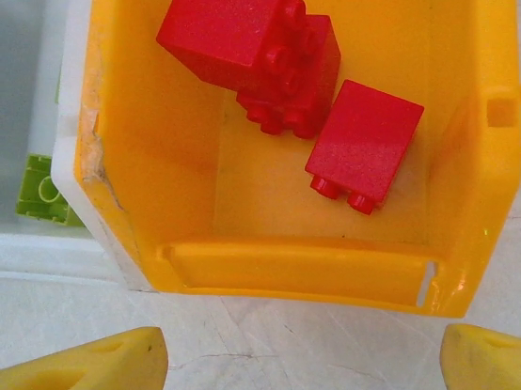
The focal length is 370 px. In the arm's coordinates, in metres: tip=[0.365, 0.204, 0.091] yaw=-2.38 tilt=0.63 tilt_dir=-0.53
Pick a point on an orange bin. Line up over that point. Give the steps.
Orange bin: at (469, 120)
Where the gripper would land: (336, 307)
Error right in the image ≈ 0.043 m
Error up in the image ≈ 0.055 m
Image right, in the arm's axes = (cos(yaw), sin(yaw)) = (cos(-2.38), sin(-2.38)) = (-0.724, -0.690)
Image up, in the arm's axes = (-sin(yaw), cos(yaw)) = (0.690, -0.724)
Move = error right × image right + error up × image up = 0.043 × (-0.724, -0.690) + 0.055 × (0.690, -0.724) = (0.007, -0.069) m
Target = tip + move = (0.365, 0.204) + (0.007, -0.069) = (0.372, 0.135) m
Length of the move = √(0.007² + (-0.069)²) = 0.069 m
Lined up to begin with (within 0.02 m)? 0.069 ≥ 0.02, so no
